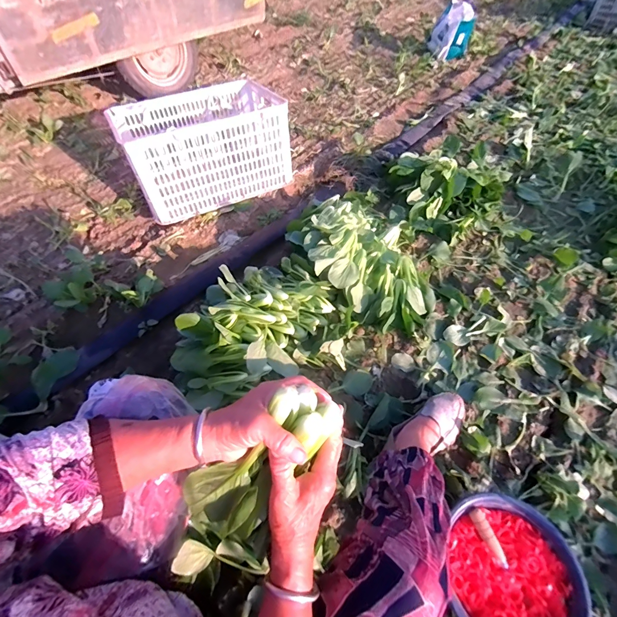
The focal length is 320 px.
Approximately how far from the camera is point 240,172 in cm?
126.4

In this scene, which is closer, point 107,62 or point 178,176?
point 178,176

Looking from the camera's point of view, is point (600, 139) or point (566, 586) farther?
point (600, 139)

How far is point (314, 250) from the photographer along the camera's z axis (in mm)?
939

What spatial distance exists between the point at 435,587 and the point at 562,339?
2.909 feet

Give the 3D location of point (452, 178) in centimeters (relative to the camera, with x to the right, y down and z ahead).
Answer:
(54.6, -49.4, 123.4)

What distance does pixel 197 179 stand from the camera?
120.1 cm

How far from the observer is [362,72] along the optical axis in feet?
7.74

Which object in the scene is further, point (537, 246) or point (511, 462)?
point (537, 246)

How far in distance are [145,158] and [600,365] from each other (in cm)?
149.6

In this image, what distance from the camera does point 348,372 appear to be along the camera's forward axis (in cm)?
88.8

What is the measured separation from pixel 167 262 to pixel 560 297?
132.0cm

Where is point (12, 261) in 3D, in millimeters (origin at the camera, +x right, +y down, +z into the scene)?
(-1060, -168, 1163)

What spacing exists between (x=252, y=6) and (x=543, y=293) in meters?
2.49

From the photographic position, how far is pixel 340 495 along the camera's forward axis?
699mm

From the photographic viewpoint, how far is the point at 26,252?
119.4 cm

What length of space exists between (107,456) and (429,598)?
1.150 feet

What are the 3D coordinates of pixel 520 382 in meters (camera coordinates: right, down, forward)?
(0.567, 0.198, 0.868)

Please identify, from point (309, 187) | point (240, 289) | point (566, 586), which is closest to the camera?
point (566, 586)

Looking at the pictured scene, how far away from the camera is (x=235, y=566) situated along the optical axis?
2.088ft

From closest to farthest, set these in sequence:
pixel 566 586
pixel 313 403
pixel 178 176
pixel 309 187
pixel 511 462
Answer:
1. pixel 313 403
2. pixel 566 586
3. pixel 511 462
4. pixel 178 176
5. pixel 309 187

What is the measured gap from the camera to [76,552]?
0.36 metres

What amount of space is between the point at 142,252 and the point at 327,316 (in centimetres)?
71.6
